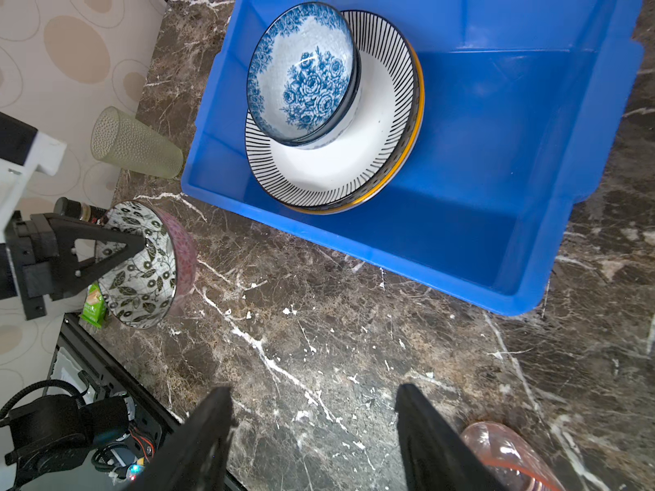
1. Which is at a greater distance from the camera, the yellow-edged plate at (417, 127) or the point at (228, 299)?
The point at (228, 299).
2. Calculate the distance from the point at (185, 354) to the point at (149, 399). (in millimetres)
roughly 108 mm
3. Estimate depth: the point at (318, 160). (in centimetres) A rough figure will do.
32 cm or so.
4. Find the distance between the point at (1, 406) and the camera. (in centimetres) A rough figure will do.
It's about 55 cm away.
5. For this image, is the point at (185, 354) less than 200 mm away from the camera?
no
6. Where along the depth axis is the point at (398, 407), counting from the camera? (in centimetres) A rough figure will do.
10 cm, roughly.
